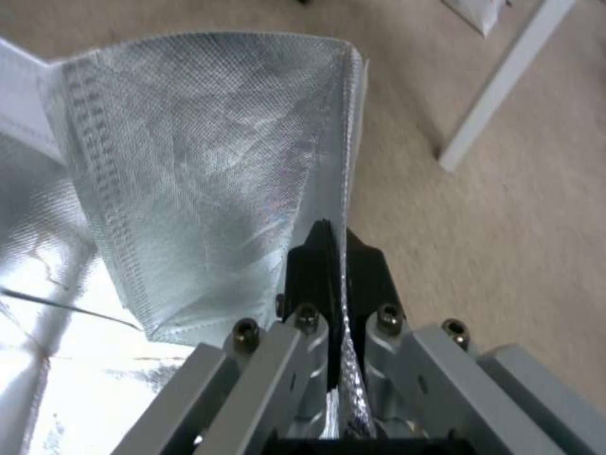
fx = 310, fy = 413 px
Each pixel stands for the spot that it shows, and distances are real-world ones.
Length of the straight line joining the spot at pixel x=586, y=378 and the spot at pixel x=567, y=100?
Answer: About 83.8 cm apart.
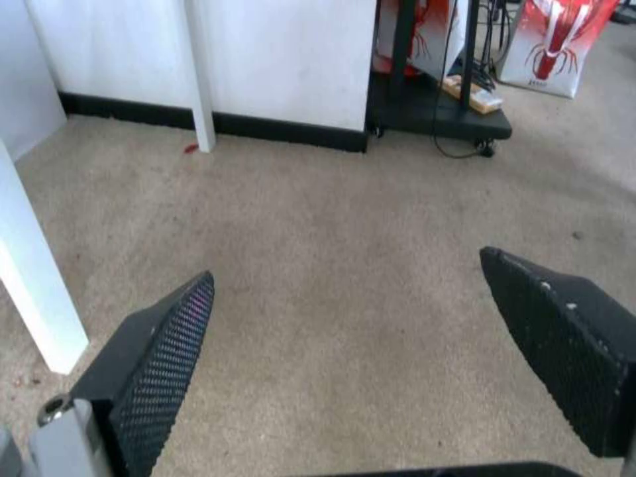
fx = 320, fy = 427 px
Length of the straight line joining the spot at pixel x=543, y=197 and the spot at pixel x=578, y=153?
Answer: About 31.7 cm apart.
